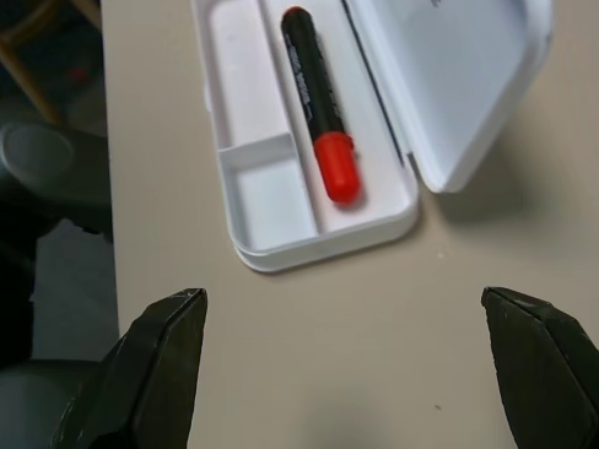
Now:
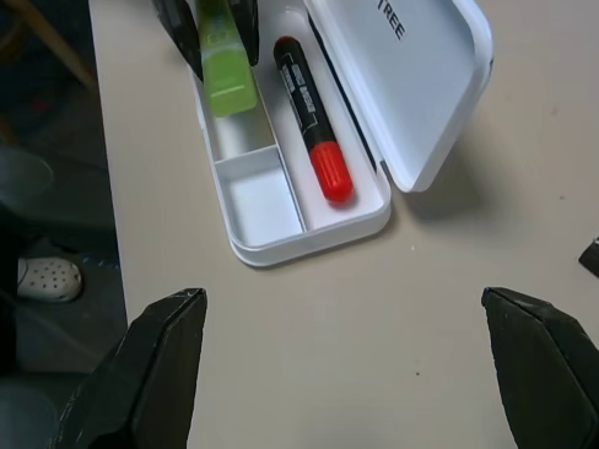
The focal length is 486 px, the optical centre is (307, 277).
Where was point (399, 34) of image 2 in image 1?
[436, 2]
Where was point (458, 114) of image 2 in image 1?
[501, 104]
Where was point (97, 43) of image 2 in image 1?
[105, 14]
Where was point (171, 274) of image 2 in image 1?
[169, 276]
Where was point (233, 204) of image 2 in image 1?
[239, 199]
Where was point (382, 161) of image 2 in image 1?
[409, 153]
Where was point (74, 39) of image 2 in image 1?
hidden
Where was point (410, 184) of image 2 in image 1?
[440, 183]
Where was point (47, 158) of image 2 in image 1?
[65, 136]
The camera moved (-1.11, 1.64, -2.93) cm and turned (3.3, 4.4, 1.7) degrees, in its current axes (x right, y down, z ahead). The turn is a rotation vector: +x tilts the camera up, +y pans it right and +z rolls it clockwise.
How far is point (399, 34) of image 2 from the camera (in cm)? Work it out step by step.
Match in image 1: (436, 2)
Lens distortion: small
Corrected for the turn = (436, 2) rotated by (-3.3, -4.4, -1.7) degrees = (386, 39)
Shift in x = 386 - 399 = -13 px
Pixels from centre = 386 - 307 = 79 px
Depth = (focal length × move right - pixels from centre × move ahead) / shift = (486 × (-1.11) - 79 × (-2.93)) / (-13) = (-539.46 - (-231.47)) / (-13) = -307.99 / (-13) = 23.7 cm
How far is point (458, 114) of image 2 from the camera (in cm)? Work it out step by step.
Match in image 1: (501, 104)
Lens distortion: small
Corrected for the turn = (501, 104) rotated by (-3.3, -4.4, -1.7) degrees = (451, 134)
Shift in y = 134 - 114 = 20 px
Pixels from centre = 134 - 277 = -143 px
Depth = (focal length × move down - pixels from centre × move ahead) / shift = (486 × 1.64 - (-143) × (-2.93)) / 20 = (797.04 - 418.99) / 20 = 378.05 / 20 = 18.9 cm
